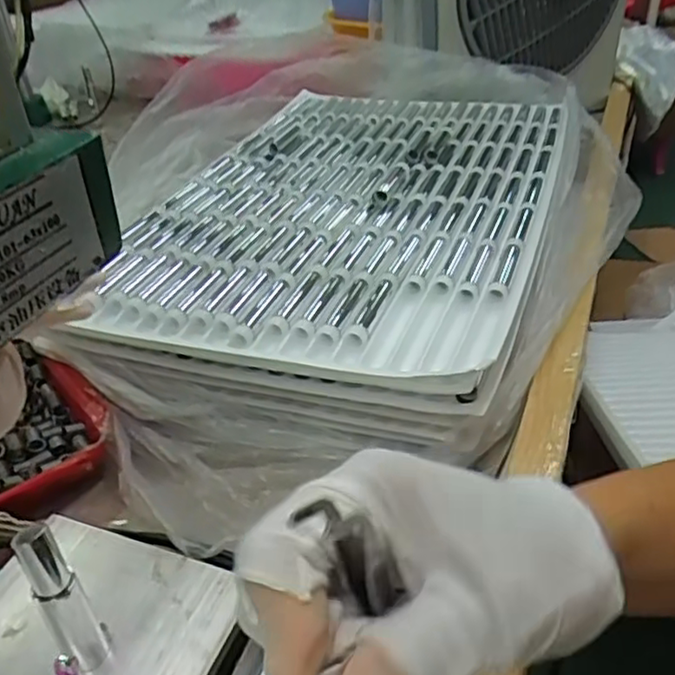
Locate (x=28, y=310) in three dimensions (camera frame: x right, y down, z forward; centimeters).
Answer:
(-7.8, -0.7, 16.6)

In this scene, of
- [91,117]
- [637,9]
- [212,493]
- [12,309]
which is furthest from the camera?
[637,9]

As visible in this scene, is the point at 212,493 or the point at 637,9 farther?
the point at 637,9

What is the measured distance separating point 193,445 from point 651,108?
3.020 feet

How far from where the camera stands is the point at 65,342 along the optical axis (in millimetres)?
462

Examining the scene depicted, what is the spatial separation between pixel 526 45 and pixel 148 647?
80.2cm

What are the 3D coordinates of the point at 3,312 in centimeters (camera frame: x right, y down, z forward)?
(-8.0, -0.6, 15.9)

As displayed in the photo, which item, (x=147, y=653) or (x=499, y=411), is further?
(x=499, y=411)

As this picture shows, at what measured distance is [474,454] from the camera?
39.7 centimetres

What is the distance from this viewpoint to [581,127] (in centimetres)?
71.3

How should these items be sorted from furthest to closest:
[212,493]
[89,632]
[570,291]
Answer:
[570,291] → [212,493] → [89,632]

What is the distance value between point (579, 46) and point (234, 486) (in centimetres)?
81.0

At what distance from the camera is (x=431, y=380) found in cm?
35.5

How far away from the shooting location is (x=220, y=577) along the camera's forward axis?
0.306 m

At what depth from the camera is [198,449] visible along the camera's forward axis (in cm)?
42.8

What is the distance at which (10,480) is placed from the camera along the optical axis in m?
0.390

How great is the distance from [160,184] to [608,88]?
0.655 meters

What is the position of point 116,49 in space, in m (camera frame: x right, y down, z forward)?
(-0.389, -0.509, 1.164)

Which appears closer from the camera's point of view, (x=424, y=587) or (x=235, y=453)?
(x=424, y=587)

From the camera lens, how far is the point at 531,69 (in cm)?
74.1

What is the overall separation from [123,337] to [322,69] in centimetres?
57.8

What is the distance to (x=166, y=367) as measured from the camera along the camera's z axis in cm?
43.7

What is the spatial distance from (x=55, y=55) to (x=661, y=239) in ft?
4.064
